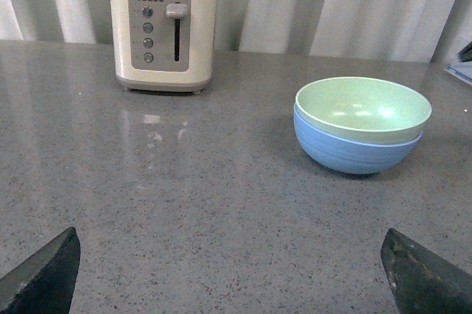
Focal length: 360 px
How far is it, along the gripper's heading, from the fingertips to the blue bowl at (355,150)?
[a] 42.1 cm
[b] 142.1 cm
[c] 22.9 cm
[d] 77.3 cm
c
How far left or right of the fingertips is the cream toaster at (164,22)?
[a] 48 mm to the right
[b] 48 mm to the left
b
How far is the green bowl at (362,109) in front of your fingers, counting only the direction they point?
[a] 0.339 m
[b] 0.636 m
a
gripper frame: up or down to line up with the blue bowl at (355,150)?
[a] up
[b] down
b
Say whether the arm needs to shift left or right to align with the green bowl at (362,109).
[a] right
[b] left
a
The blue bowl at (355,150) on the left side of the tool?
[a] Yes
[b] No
b
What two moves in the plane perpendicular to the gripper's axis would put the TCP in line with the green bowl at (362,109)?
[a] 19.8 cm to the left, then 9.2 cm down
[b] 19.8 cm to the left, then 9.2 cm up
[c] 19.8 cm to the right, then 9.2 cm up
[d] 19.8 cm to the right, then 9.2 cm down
d
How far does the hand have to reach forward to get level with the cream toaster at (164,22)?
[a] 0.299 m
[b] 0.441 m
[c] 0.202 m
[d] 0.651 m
b
